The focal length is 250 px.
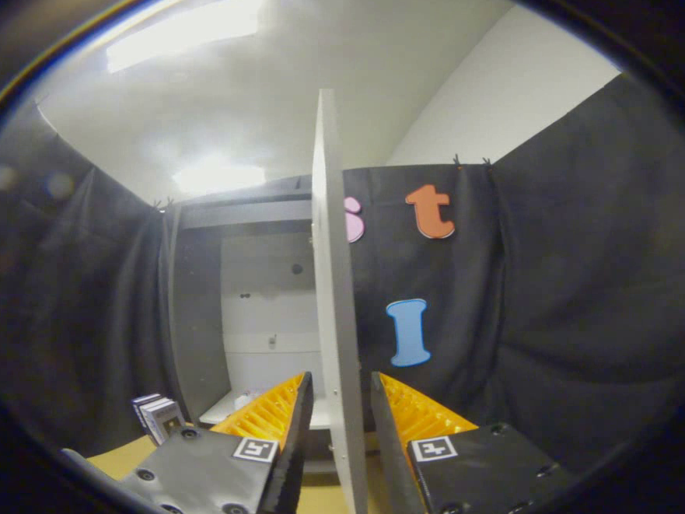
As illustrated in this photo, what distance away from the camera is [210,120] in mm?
1604

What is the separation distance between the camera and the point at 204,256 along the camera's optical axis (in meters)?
0.673

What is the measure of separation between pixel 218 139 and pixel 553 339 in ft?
8.873

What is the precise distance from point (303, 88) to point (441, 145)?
108.3 cm

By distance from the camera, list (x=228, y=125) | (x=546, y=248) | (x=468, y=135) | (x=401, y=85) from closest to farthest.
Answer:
1. (x=546, y=248)
2. (x=468, y=135)
3. (x=401, y=85)
4. (x=228, y=125)

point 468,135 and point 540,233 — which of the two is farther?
point 468,135

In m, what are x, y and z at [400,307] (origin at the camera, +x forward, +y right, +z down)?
(0.931, 0.221, 0.219)

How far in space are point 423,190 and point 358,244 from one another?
38.3cm

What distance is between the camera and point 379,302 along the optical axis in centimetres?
95.7

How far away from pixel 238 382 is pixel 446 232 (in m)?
0.993

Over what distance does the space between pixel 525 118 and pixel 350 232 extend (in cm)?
99.1

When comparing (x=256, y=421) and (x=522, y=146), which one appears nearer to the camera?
(x=256, y=421)

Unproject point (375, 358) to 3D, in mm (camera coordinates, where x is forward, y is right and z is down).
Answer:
(918, 130, 452)

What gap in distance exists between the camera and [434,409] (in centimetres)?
9.1

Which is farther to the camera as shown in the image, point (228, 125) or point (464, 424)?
point (228, 125)

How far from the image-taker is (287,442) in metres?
0.069

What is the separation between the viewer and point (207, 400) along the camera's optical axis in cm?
50.6

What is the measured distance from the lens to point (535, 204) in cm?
70.4

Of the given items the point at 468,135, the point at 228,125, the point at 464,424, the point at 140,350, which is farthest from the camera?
the point at 228,125

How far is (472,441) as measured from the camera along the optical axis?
0.056 m

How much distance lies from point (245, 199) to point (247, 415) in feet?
1.840

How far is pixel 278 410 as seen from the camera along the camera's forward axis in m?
0.097

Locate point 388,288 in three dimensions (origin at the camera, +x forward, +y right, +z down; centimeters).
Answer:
(96.0, 17.6, 13.6)
